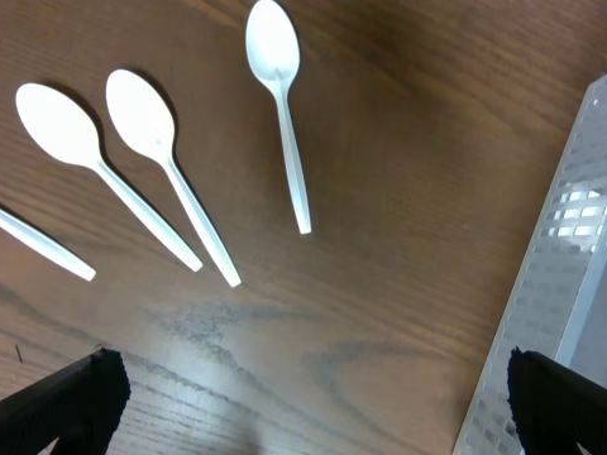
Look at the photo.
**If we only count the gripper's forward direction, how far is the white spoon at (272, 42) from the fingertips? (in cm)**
Approximately 25 centimeters.

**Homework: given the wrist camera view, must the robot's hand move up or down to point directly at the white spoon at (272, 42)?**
That's a move up.

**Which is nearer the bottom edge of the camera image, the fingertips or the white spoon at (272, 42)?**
The fingertips are nearer the bottom of the camera image than the white spoon at (272, 42).

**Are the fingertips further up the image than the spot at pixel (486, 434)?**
Yes.

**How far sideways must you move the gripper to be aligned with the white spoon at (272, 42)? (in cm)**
Around 3 centimeters left.

